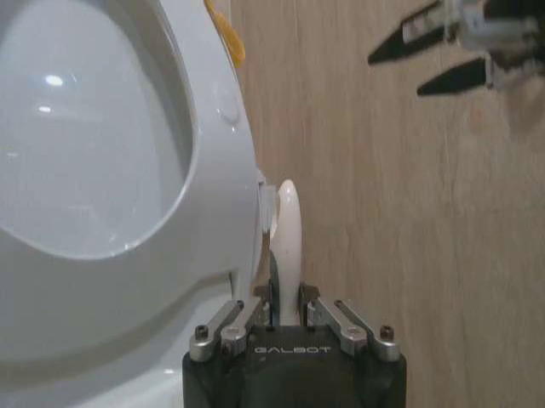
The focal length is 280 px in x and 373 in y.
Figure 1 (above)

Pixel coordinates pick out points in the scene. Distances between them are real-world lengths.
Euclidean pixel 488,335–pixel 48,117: 0.600 meters
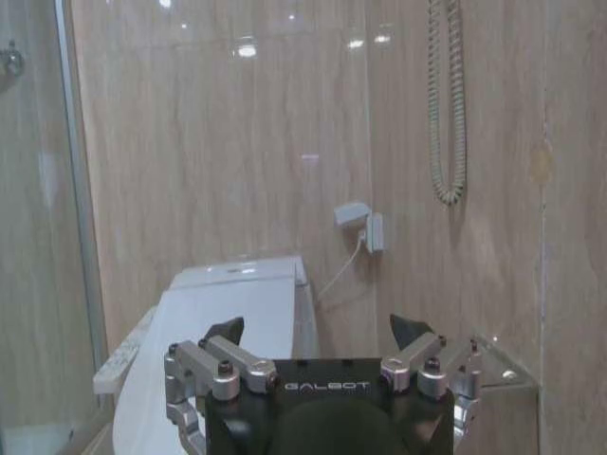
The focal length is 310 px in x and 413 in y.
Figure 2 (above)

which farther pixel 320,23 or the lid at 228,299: pixel 320,23
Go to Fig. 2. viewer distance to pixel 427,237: 0.581 meters
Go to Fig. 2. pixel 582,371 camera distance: 0.250 meters
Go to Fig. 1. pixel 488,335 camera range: 0.404 meters
